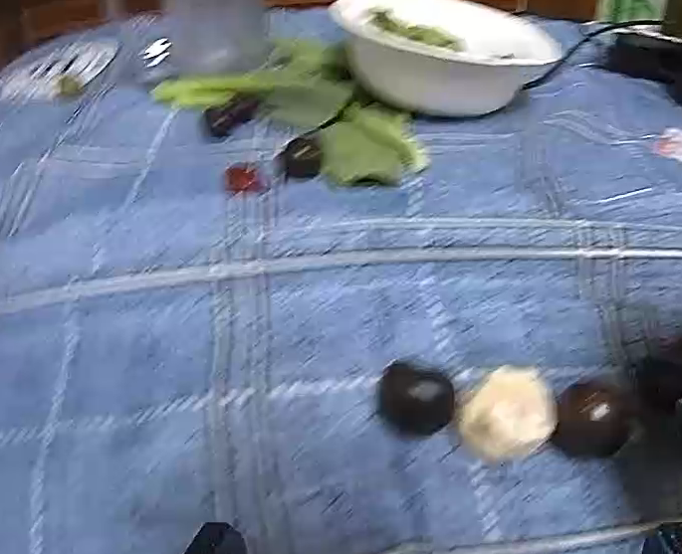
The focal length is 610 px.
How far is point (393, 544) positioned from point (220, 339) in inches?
4.32

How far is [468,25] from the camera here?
1.412 feet

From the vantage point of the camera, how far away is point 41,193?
0.344 m

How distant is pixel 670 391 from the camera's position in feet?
0.594

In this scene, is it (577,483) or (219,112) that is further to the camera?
(219,112)

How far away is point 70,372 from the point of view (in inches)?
9.19

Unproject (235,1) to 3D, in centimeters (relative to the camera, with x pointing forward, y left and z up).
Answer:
(41.5, 8.3, 20.3)

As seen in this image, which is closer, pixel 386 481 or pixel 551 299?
pixel 386 481

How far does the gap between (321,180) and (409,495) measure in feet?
0.629

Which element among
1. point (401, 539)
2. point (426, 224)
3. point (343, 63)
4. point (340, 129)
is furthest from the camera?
point (343, 63)

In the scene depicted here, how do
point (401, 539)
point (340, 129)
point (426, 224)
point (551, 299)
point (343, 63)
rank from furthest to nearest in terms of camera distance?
1. point (343, 63)
2. point (340, 129)
3. point (426, 224)
4. point (551, 299)
5. point (401, 539)

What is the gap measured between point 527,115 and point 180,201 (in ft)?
0.767

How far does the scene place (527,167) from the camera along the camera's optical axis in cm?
33.6

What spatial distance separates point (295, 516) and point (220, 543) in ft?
0.268

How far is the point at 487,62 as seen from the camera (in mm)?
338

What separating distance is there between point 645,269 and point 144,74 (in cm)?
42.8

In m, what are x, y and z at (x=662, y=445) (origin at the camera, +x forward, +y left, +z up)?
(0.189, -0.113, -0.058)

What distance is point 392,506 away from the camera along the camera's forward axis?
180mm

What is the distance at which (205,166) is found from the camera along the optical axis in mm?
357

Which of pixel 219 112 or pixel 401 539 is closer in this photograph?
pixel 401 539

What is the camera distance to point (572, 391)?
18.7 centimetres

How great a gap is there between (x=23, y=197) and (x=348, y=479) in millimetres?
279

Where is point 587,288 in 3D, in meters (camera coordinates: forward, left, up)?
(0.249, -0.106, -0.004)
